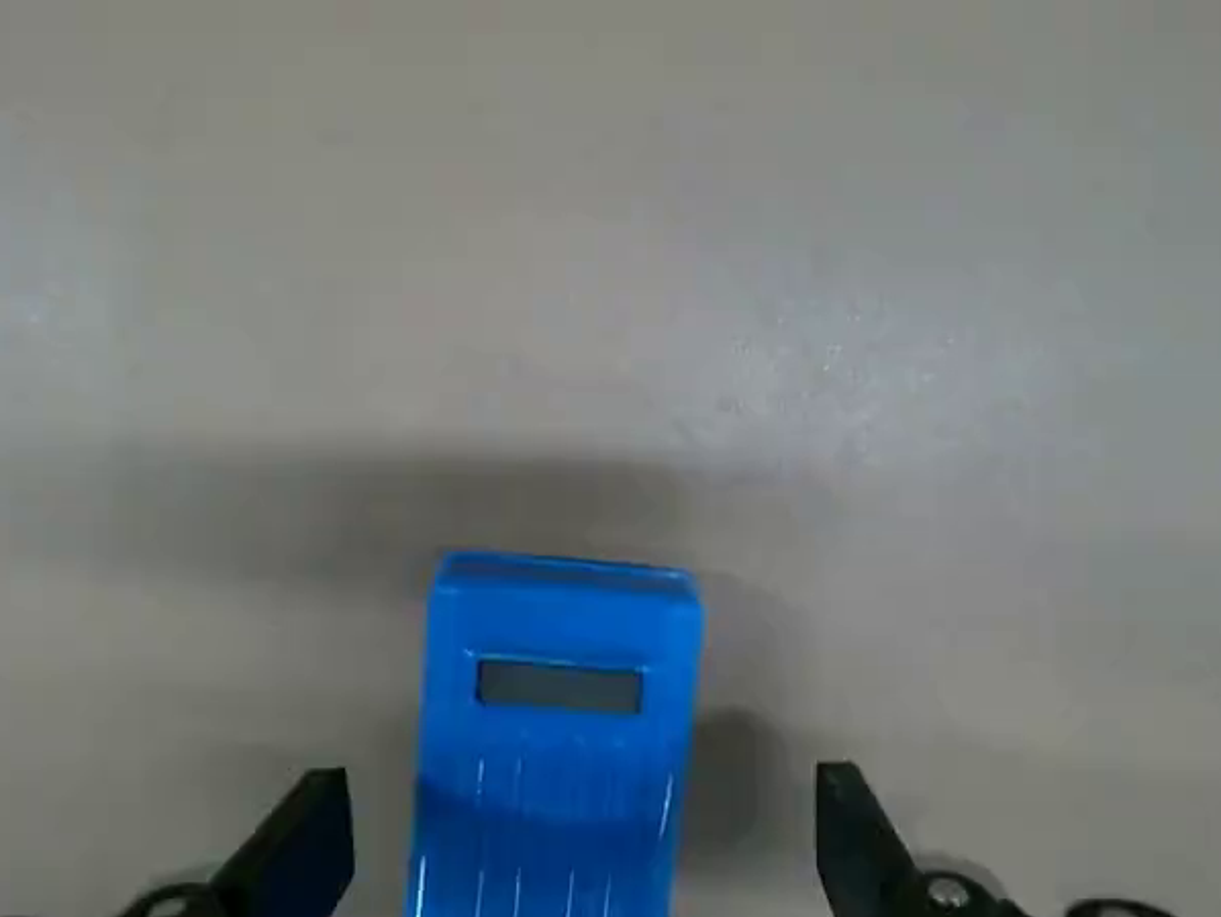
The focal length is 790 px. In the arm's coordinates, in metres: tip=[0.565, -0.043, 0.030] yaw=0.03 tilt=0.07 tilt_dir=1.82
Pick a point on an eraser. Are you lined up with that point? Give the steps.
Eraser: at (554, 768)
Where the gripper would land: (590, 770)
Error right in the picture ≈ -0.006 m
Error up in the picture ≈ 0.004 m
Picture right, in the arm's axes = (cos(yaw), sin(yaw)) = (cos(0.03), sin(0.03)) = (1.000, 0.030)
Picture up, in the arm's axes = (-sin(yaw), cos(yaw)) = (-0.030, 1.000)
Move = error right · picture right + error up · picture up = -0.006 · (1.000, 0.030) + 0.004 · (-0.030, 1.000) = (-0.006, 0.004) m
Goal = tip + move = (0.565, -0.043) + (-0.006, 0.004) = (0.559, -0.039) m
Distance to move = √((-0.006)² + 0.004²) = 0.007 m
Lined up (within 0.02 m)? 0.007 < 0.02, so yes
